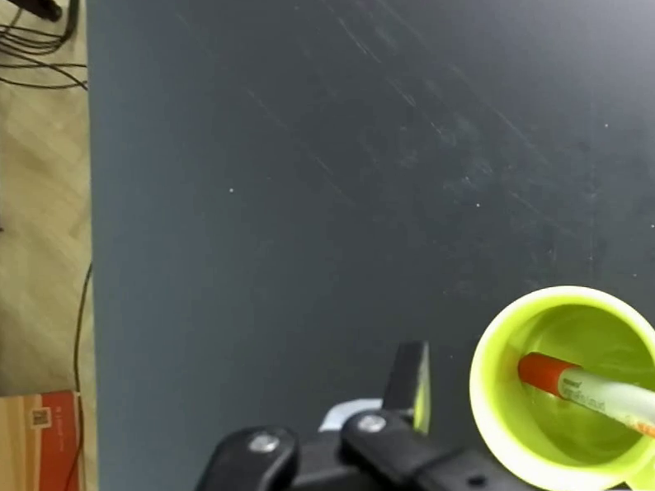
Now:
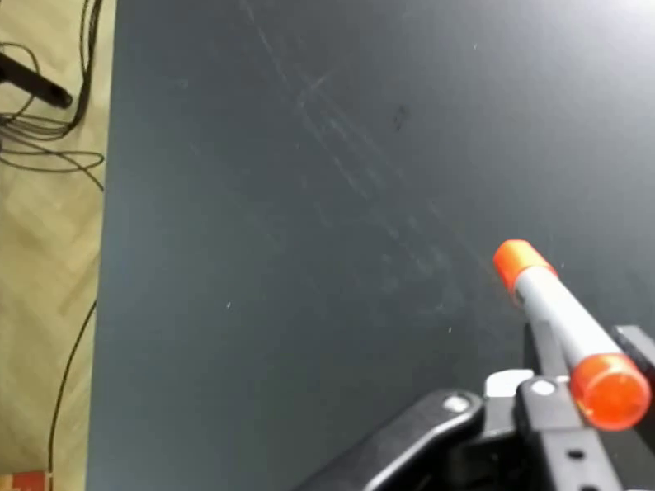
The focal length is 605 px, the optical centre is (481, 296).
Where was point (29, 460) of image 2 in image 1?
[56, 380]
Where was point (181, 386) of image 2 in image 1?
[188, 279]
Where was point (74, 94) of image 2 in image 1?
[63, 5]
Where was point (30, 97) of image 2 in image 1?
[18, 10]
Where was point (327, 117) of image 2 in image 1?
out of view
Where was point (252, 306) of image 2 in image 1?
[258, 190]
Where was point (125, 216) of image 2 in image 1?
[115, 98]
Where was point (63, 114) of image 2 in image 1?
[54, 27]
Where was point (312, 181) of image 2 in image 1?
[317, 45]
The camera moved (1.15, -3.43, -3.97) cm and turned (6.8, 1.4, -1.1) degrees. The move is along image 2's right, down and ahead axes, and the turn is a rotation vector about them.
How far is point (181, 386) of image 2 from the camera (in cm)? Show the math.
Same point in image 1: (188, 279)
Lens distortion: small
Without the rotation = (188, 279) rotated by (-6.8, -1.4, 1.1) degrees = (168, 345)
Parallax in y = 345 − 386 = -41 px
Pixels from centre = 345 − 296 = 49 px
Depth = (focal length × move down − pixels from centre × move ahead) ÷ parallax = (605 × (-3.43) − 49 × (-3.97)) ÷ (-41) = (-2075.15 − (-194.53)) ÷ (-41) = -1880.62 ÷ (-41) = 45.9 cm
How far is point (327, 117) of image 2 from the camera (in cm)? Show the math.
Same point in image 1: out of view, so can't triangulate
Depth by eye ≈ 47.8 cm
